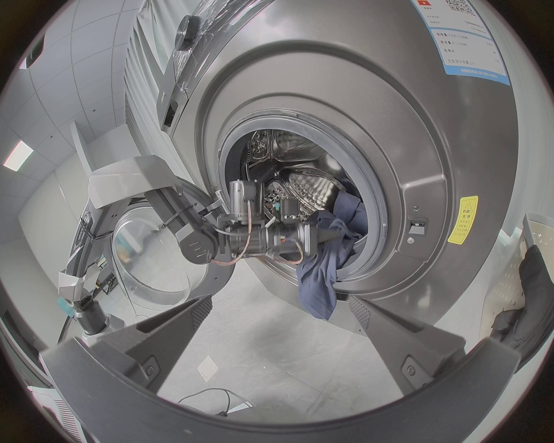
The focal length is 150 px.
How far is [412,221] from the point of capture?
12.6 cm

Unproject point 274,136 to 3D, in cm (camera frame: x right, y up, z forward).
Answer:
(-1.1, 31.4, 50.8)

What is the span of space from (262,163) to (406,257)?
20.00 inches

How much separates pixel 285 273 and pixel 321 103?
390mm

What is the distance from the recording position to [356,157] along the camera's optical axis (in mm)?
126

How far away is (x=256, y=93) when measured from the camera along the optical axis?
0.143m

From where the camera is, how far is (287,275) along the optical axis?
0.404 m

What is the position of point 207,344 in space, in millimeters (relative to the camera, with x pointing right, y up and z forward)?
(-322, -574, 533)

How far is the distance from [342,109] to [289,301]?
0.629m

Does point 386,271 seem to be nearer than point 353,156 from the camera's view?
No

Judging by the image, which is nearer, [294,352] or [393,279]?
[393,279]

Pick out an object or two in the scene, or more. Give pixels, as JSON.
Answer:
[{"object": "black garment", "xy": [528, 305]}, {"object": "basket", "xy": [539, 231]}]

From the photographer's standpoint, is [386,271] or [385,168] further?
[386,271]

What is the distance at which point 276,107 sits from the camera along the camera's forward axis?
143mm

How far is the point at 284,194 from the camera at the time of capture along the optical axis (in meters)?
0.599

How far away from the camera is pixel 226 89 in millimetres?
157

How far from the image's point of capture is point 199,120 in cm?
22.0

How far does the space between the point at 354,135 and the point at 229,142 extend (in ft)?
0.602
